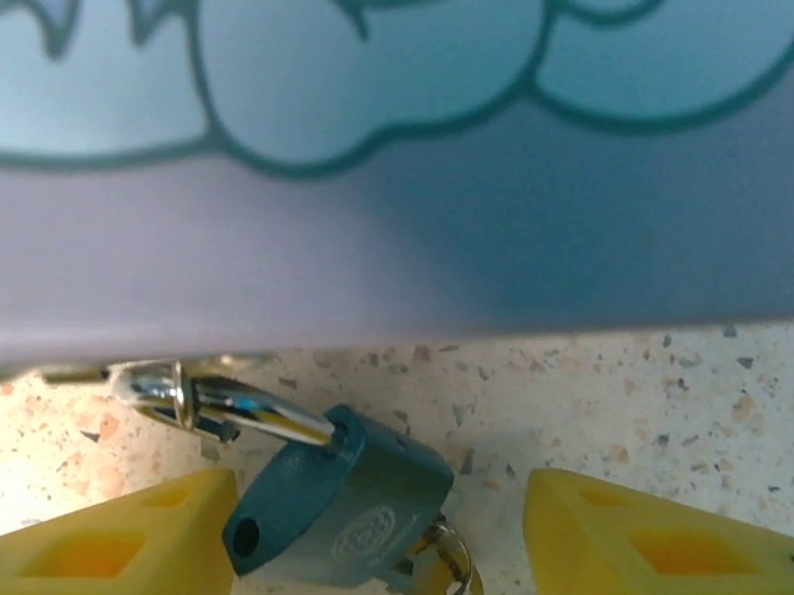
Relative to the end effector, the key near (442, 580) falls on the right.
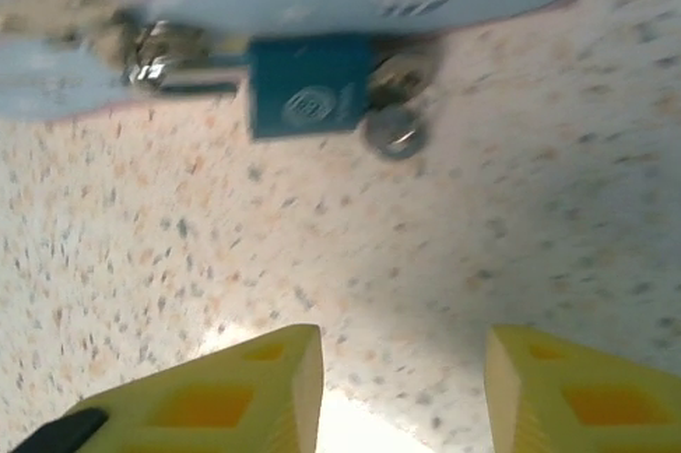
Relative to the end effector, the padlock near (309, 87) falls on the left.
